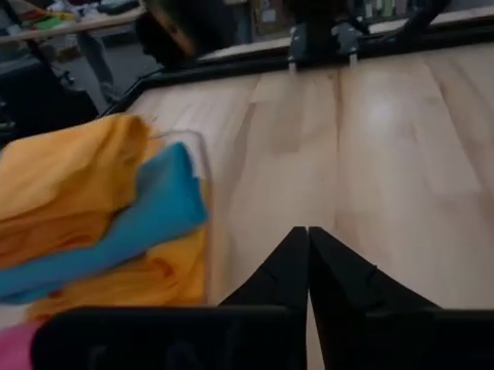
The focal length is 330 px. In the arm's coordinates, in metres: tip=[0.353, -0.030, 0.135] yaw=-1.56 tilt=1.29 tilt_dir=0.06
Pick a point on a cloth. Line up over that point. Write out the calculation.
Cloth: pixel (160, 279)
Going straight down, the gripper lands: below the picture
Offset right in the picture ≈ -0.111 m
Offset up in the picture ≈ 0.069 m
Picture right, in the arm's axes = (cos(yaw), sin(yaw)) = (cos(-1.56), sin(-1.56)) = (0.011, -1.000)
Picture up, in the arm's axes = (-sin(yaw), cos(yaw)) = (1.000, 0.011)
Move = offset right * picture right + offset up * picture up = -0.111 * (0.011, -1.000) + 0.069 * (1.000, 0.011) = (0.068, 0.112) m
New position = tip + move = (0.353, -0.030) + (0.068, 0.112) = (0.421, 0.082) m
Distance to move = sqrt(0.068^2 + 0.112^2) = 0.131 m
Lined up already (within 0.02 m)? 0.131 >= 0.02, so no
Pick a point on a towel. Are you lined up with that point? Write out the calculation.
Towel: pixel (59, 183)
Going straight down, the gripper lands: below the picture
Offset right in the picture ≈ -0.151 m
Offset up in the picture ≈ 0.087 m
Picture right, in the arm's axes = (cos(yaw), sin(yaw)) = (cos(-1.56), sin(-1.56)) = (0.011, -1.000)
Picture up, in the arm's axes = (-sin(yaw), cos(yaw)) = (1.000, 0.011)
Move = offset right * picture right + offset up * picture up = -0.151 * (0.011, -1.000) + 0.087 * (1.000, 0.011) = (0.085, 0.152) m
New position = tip + move = (0.353, -0.030) + (0.085, 0.152) = (0.438, 0.122) m
Distance to move = sqrt(0.085^2 + 0.152^2) = 0.174 m
Lined up (within 0.02 m)? 0.174 >= 0.02, so no
